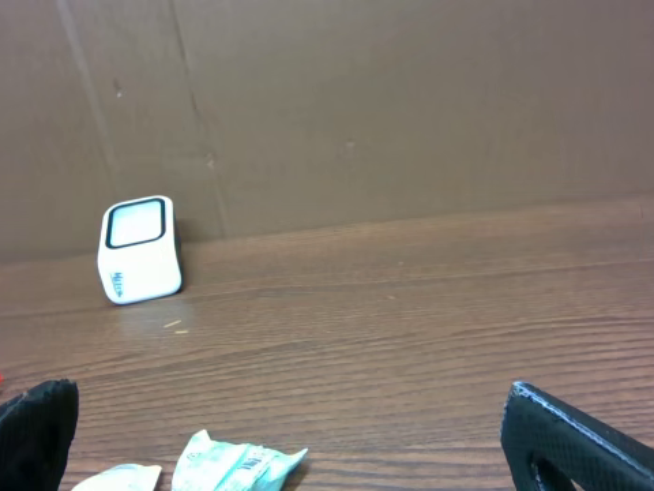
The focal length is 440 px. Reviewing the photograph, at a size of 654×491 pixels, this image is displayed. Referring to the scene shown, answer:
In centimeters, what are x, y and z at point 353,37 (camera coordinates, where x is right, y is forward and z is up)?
(3.1, 53.5, 25.1)

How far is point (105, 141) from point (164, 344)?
0.323 metres

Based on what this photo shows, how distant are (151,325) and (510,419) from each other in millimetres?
432

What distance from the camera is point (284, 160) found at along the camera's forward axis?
1.969 ft

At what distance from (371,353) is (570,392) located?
0.147 meters

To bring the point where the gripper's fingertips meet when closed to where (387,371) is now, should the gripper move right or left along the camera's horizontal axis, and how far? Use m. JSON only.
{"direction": "right", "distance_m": 0.057}

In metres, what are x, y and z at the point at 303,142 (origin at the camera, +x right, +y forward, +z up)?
(-0.033, 0.590, 0.137)

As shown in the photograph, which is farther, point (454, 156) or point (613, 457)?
point (454, 156)

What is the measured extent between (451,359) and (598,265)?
0.709ft

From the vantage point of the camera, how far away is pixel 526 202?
62.9 centimetres

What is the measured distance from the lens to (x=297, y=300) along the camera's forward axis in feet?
1.559

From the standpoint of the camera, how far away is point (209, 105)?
56.7 centimetres

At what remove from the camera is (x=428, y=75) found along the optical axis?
556mm

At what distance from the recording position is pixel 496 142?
592 millimetres

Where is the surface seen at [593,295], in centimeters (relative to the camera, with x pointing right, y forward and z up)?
(24.5, 43.0, -4.6)

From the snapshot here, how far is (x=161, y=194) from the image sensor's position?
0.619 meters

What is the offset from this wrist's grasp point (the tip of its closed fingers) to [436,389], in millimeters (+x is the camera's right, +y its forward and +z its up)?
(91, 249, -74)

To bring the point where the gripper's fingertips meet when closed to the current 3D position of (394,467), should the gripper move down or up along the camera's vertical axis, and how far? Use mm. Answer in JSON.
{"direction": "down", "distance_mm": 107}

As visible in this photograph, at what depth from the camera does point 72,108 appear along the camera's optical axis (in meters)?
0.565

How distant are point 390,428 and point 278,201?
1.255 feet

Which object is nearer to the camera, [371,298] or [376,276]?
[371,298]

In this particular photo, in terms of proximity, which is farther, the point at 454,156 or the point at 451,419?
the point at 454,156

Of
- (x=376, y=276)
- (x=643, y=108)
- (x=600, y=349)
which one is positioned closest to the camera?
(x=600, y=349)

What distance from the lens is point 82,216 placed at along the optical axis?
63.3 cm

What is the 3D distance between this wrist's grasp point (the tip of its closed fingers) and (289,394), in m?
0.272

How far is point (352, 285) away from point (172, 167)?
30.9cm

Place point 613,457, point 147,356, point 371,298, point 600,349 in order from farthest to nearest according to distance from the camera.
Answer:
point 371,298
point 147,356
point 600,349
point 613,457
